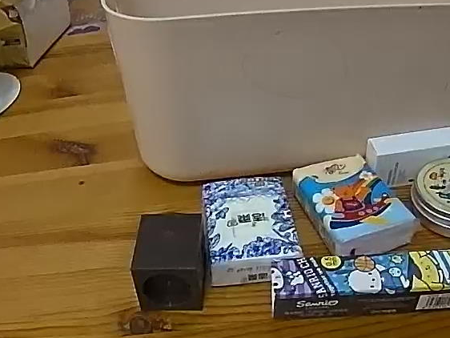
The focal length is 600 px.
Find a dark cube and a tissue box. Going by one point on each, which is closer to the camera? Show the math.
Dark cube: at (166, 262), depth ≈ 28.4 cm
Tissue box: at (24, 12), depth ≈ 47.4 cm
Depths: 28.4 < 47.4
Closer: dark cube
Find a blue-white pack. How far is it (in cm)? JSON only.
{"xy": [249, 230], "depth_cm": 30.9}
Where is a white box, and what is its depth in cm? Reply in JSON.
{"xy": [413, 151], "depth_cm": 34.5}
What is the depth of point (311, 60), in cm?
30.4
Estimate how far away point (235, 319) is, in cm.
29.8
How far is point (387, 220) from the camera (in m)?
0.312
